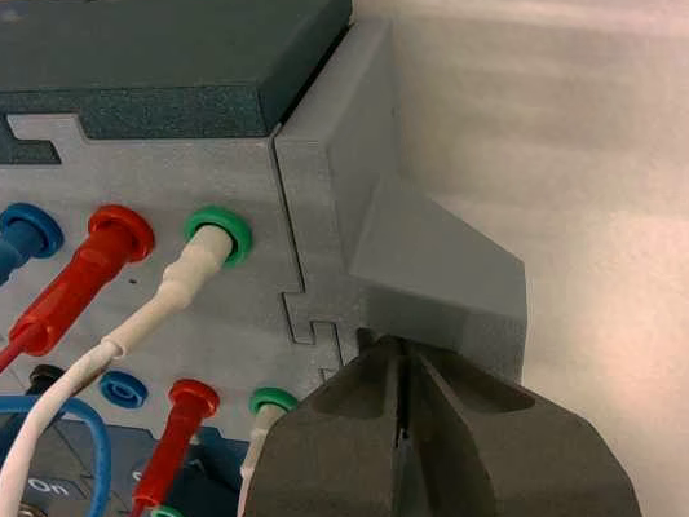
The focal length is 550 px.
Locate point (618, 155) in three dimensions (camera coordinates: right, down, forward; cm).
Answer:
(8.8, -3.3, 17.1)

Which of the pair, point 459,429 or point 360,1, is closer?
point 459,429

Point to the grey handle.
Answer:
[445,266]

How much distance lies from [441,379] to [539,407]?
0.065ft

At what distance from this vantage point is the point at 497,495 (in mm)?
70

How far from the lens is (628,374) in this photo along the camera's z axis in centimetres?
23.1

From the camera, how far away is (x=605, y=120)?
0.165 metres

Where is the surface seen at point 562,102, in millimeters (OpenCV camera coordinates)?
(67, -48, 165)

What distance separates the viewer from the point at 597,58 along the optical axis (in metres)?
0.154

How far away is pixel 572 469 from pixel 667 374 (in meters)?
0.188

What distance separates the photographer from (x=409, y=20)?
0.160 metres

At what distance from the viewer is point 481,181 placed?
0.188 metres

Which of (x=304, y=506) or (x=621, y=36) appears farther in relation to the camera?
(x=621, y=36)

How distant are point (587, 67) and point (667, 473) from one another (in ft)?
0.714

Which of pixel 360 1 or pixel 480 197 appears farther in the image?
pixel 480 197

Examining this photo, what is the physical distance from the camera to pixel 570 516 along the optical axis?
69 mm

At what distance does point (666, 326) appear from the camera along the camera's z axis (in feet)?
0.690
